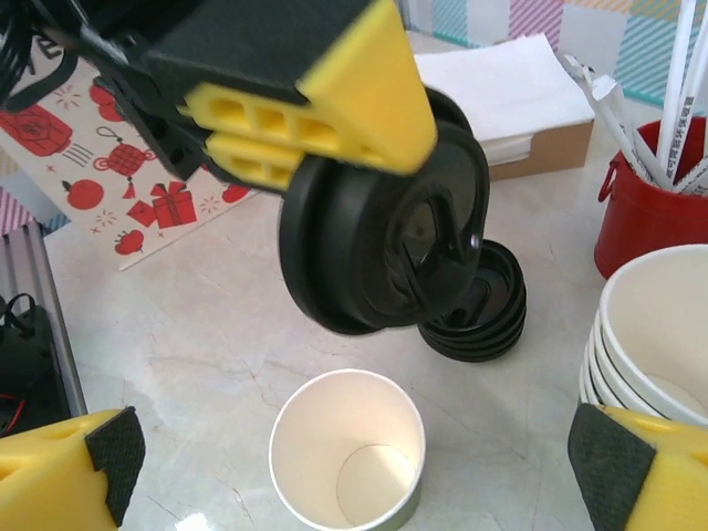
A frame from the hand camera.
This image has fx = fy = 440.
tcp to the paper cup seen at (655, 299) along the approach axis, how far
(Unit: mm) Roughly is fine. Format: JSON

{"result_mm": 114}

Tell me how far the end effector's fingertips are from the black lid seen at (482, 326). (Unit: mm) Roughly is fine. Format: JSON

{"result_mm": 246}

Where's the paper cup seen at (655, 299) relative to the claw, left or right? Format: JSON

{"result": "right"}

